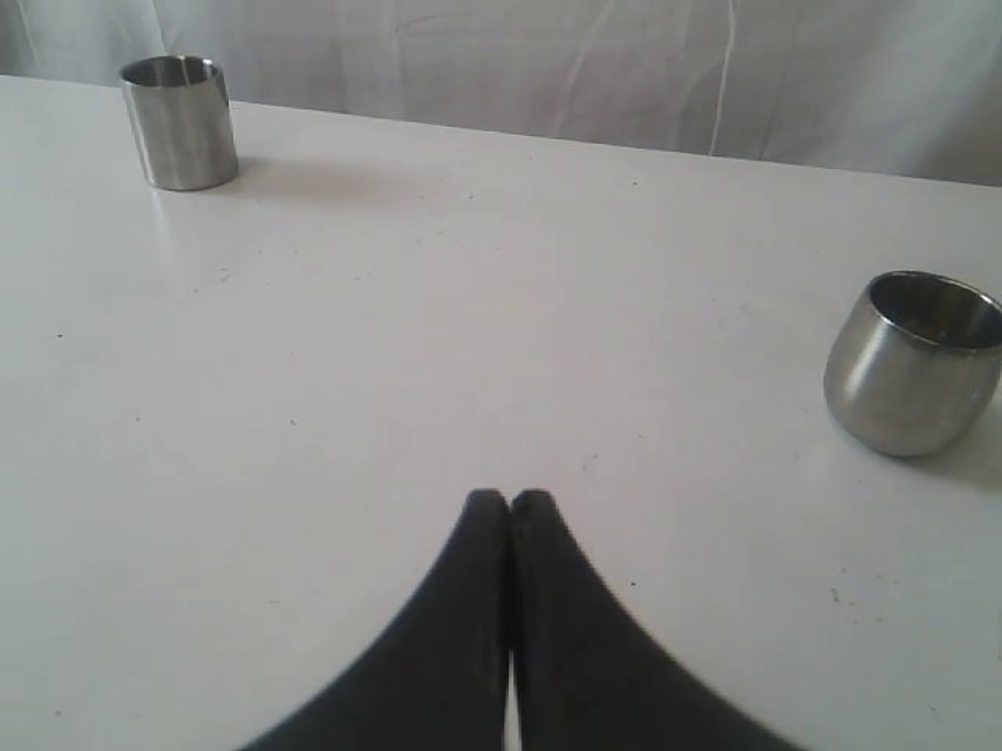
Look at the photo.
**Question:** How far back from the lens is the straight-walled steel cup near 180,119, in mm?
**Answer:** 567 mm

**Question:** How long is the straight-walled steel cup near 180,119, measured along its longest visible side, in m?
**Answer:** 0.11 m

